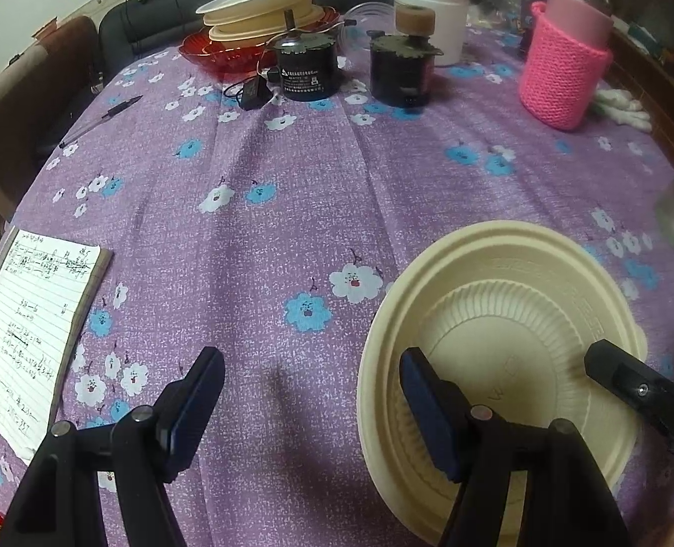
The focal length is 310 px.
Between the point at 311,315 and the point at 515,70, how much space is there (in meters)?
0.394

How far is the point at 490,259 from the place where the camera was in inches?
5.12

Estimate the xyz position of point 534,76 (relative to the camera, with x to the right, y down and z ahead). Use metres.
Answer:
(0.198, -0.189, 0.209)

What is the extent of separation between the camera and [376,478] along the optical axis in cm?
8.3

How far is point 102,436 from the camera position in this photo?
0.189 feet

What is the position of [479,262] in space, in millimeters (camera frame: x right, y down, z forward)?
(65, -5, 130)

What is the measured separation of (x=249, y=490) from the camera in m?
0.116

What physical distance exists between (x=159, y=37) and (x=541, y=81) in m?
1.342

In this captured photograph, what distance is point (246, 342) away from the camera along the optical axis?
0.150m

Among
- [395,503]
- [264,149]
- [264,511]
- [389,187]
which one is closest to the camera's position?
[395,503]

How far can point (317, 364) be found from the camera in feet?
0.470

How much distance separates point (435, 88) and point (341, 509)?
0.331 m

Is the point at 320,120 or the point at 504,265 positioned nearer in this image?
the point at 504,265

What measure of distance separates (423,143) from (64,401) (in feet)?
1.025

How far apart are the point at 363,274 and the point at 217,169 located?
0.136 m

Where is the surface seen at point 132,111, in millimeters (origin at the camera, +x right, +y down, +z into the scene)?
(-246, -199, 276)

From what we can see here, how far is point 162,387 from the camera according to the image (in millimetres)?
139

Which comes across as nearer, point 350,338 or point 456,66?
point 350,338

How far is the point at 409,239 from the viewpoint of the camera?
0.562ft

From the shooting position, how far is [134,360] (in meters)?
0.145

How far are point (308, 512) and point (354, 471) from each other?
0.030 metres

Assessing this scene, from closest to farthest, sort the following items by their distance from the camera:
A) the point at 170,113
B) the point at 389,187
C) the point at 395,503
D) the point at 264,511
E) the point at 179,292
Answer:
the point at 395,503 < the point at 264,511 < the point at 179,292 < the point at 389,187 < the point at 170,113

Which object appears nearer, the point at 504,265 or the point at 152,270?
the point at 504,265
